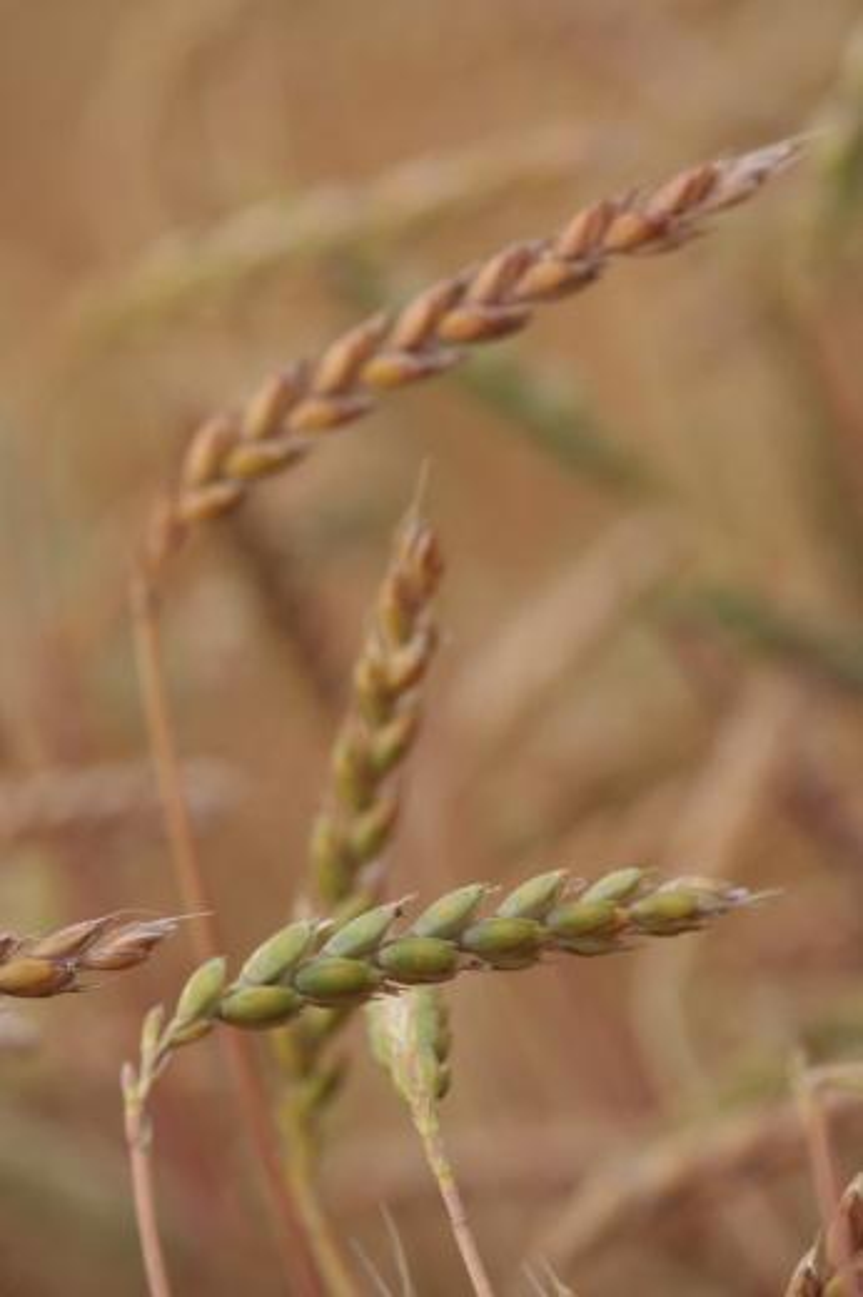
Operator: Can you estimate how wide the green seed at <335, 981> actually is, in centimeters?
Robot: 0.6 centimeters
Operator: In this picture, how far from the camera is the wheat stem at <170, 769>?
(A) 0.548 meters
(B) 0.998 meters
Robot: (A)
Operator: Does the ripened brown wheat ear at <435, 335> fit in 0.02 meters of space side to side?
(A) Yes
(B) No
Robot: (A)
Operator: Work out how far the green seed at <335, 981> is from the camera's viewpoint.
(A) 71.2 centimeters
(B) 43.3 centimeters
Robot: (B)
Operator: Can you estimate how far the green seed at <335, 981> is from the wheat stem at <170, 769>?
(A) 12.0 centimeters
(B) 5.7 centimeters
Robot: (A)
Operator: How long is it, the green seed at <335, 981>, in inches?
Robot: 0.4 inches
